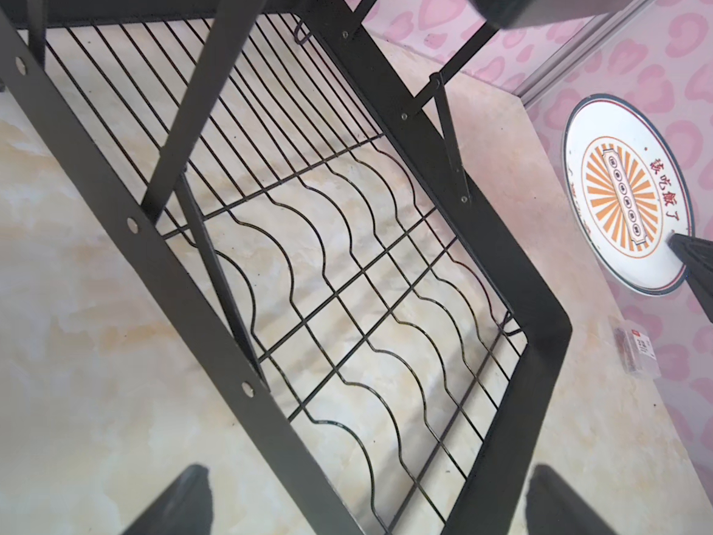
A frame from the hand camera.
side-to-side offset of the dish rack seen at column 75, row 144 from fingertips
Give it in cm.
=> Left 14.3 cm.
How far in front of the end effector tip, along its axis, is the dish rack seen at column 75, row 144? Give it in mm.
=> 147 mm.
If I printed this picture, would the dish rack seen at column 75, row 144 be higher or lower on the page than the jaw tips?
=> Higher.
